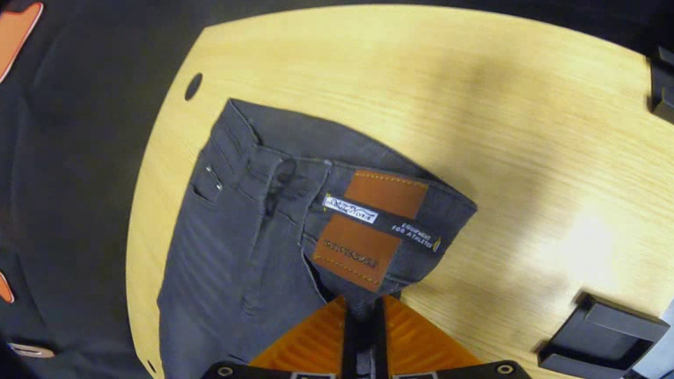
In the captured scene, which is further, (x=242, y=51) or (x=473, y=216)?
(x=242, y=51)

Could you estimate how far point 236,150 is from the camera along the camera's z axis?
28.3cm

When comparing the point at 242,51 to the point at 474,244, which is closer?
the point at 474,244

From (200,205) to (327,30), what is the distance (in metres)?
0.267

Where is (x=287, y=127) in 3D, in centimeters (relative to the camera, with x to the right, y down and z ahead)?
(-4.6, -6.3, 24.7)

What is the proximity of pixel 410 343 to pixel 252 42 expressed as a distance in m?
0.409

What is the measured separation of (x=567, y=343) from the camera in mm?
103

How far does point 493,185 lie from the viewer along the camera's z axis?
155mm

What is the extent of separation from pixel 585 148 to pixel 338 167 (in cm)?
16.9

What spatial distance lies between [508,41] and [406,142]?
122 mm

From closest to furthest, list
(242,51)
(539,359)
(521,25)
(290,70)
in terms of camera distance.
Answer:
(539,359) < (521,25) < (290,70) < (242,51)

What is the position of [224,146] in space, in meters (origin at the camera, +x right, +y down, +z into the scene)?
(-0.128, -0.054, 0.300)

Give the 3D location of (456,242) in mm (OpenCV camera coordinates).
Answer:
(74, 38, 164)

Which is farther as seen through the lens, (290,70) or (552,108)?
(290,70)

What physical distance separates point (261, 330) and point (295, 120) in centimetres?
21.8

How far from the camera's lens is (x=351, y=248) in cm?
14.9

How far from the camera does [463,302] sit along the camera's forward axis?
155 mm

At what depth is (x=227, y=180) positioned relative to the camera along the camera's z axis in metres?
0.282

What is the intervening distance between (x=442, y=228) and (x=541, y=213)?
0.067 metres

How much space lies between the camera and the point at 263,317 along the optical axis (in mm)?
223

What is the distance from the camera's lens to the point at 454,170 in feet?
0.558

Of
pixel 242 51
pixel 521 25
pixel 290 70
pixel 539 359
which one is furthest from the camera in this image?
pixel 242 51

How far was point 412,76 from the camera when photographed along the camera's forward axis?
0.195 m
